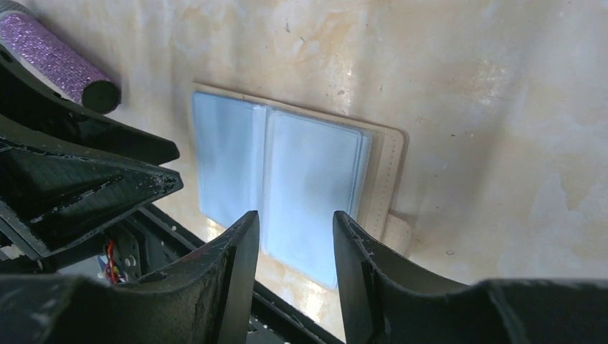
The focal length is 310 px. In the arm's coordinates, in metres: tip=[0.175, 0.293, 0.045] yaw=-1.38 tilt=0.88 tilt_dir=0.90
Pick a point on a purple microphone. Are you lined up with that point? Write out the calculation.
Purple microphone: at (30, 42)
Going straight down, the gripper lands at: (328, 201)
Error right in the image ~ -0.337 m
Error up in the image ~ 0.108 m
Image right, in the arm's axes = (cos(yaw), sin(yaw)) = (cos(-1.38), sin(-1.38)) = (0.190, -0.982)
Image up, in the arm's axes = (-sin(yaw), cos(yaw)) = (0.982, 0.190)
Move = error right * image right + error up * image up = -0.337 * (0.190, -0.982) + 0.108 * (0.982, 0.190) = (0.042, 0.351) m
New position = tip + move = (0.175, 0.293) + (0.042, 0.351) = (0.217, 0.644) m
Distance to move = sqrt(0.042**2 + 0.351**2) = 0.354 m
Lined up (within 0.02 m)? 0.354 >= 0.02, so no
